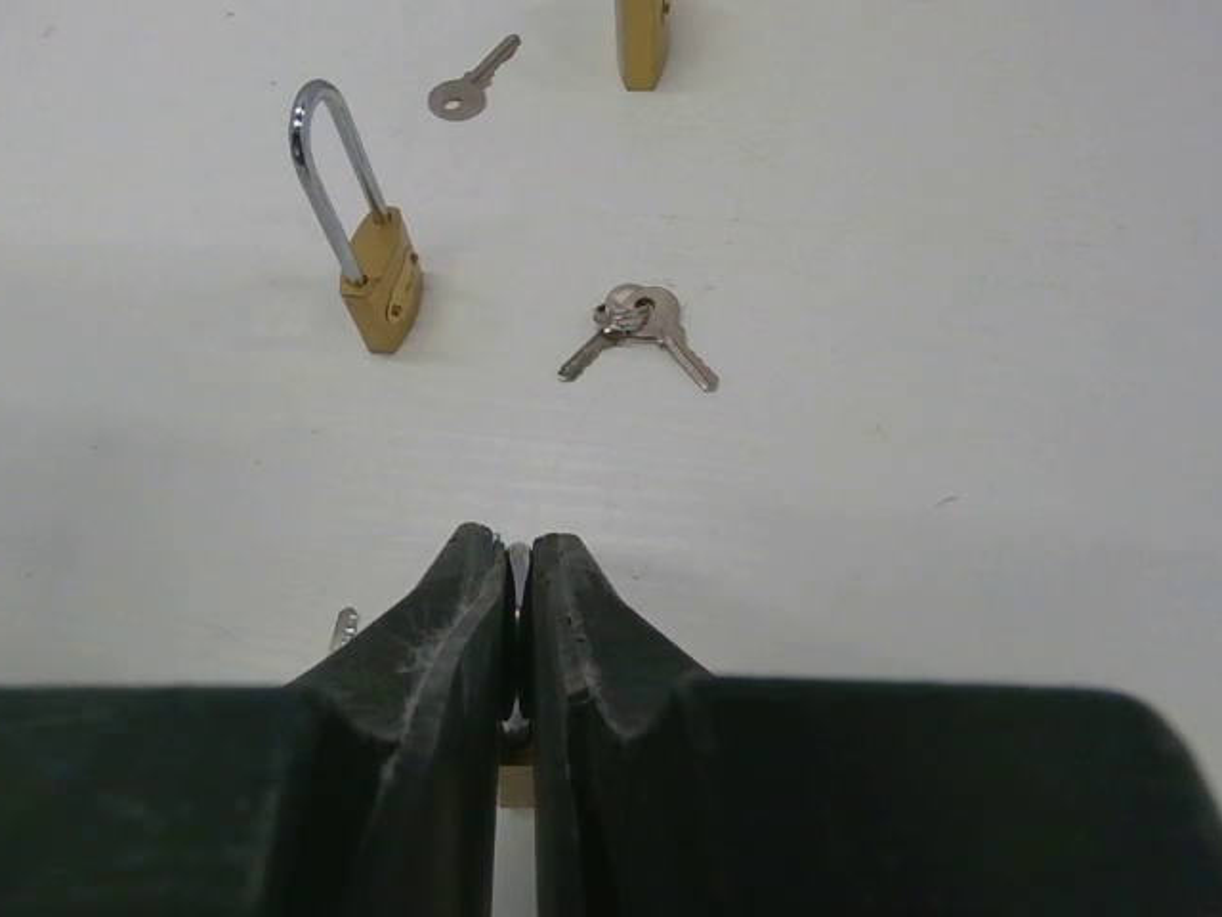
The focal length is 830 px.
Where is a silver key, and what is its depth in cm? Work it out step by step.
Location: (621, 316)
Endpoints: (560, 374), (633, 301)
Size in pixels = √((633 - 560)² + (374 - 301)²) = 103 px
Actual size ≈ 2.8 cm
Depth = focal length × actual size / size in pixels = 830 × 2.8 / 103 = 22.6 cm
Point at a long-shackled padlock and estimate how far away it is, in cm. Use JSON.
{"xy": [380, 285], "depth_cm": 20.6}
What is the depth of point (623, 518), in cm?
19.2
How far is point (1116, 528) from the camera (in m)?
0.176
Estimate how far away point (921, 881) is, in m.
0.029
